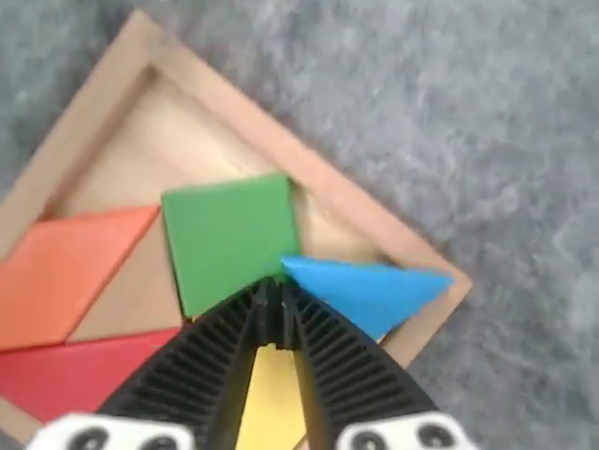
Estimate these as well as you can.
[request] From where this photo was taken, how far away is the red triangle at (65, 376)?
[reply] I'd estimate 123 millimeters.
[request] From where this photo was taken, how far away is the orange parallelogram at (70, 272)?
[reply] I'd estimate 118 millimeters.
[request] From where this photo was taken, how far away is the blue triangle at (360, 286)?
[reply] I'd estimate 122 millimeters.
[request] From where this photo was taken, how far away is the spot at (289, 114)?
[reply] I'd estimate 125 millimeters.
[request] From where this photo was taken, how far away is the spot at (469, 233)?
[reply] I'd estimate 133 millimeters.
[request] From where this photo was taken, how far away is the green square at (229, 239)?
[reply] I'd estimate 120 millimeters.
